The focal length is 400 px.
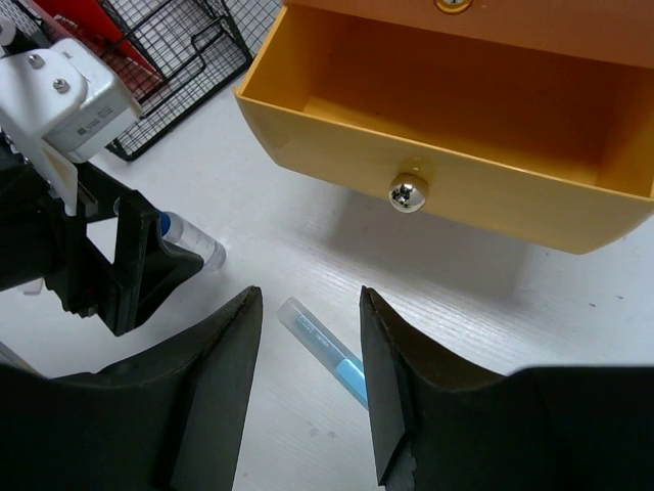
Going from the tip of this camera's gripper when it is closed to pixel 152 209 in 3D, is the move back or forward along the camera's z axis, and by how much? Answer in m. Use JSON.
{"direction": "forward", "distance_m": 0.060}

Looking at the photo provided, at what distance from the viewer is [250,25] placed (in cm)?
47.2

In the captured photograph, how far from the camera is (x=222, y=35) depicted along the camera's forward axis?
0.480 m

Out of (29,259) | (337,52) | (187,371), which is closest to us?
(187,371)

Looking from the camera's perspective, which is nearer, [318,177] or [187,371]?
[187,371]

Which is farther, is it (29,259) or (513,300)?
(513,300)

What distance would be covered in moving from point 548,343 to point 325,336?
0.180 m

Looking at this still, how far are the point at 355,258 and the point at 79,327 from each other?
29.3cm

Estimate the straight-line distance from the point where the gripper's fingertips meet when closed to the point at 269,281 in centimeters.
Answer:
23.6

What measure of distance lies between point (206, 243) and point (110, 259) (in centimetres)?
13.8

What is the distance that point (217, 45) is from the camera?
1.567 feet

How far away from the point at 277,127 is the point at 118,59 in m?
0.310

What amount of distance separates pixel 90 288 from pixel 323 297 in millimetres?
187

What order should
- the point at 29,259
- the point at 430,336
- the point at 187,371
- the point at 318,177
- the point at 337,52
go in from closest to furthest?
the point at 187,371 → the point at 29,259 → the point at 318,177 → the point at 337,52 → the point at 430,336

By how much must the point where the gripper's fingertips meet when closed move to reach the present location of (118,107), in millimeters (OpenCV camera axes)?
(-91, -83, 35)

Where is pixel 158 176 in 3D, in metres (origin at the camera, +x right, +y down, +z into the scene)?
(-0.187, -0.083, 0.442)

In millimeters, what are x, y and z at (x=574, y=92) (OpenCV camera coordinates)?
(166, -107, 266)

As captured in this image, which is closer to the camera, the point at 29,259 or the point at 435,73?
the point at 29,259

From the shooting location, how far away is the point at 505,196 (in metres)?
0.214

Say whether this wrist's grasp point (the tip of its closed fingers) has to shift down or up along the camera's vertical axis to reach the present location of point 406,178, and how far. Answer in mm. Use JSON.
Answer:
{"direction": "up", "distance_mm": 58}

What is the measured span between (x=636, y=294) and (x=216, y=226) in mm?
376

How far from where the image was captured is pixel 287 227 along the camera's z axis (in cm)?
39.2

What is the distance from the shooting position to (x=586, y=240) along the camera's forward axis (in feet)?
0.721

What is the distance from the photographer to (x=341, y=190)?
0.392 m

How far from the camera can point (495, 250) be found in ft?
1.134

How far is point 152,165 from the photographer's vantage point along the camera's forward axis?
44.9cm

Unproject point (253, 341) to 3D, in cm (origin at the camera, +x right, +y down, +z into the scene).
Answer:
(-2.4, 3.0, 13.2)
